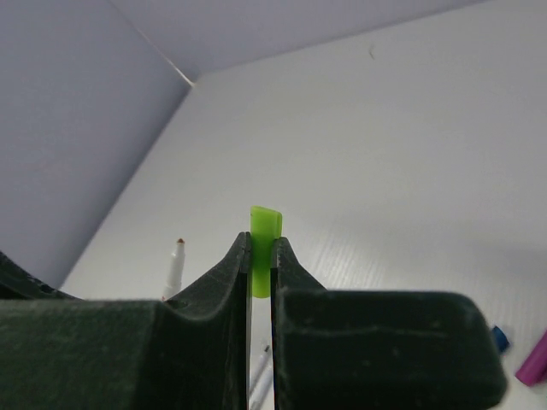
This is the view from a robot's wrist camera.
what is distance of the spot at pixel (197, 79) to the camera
0.863 m.

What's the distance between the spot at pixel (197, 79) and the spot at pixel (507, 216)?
0.779 m.

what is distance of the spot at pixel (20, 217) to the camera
0.632 m.

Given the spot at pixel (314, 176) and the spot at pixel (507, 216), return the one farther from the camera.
The spot at pixel (314, 176).

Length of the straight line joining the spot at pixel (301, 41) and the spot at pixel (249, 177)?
0.303 m.

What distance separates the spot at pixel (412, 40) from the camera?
0.481 m.

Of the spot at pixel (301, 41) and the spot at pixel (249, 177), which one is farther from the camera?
The spot at pixel (301, 41).

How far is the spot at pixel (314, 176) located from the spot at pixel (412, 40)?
0.251 m.

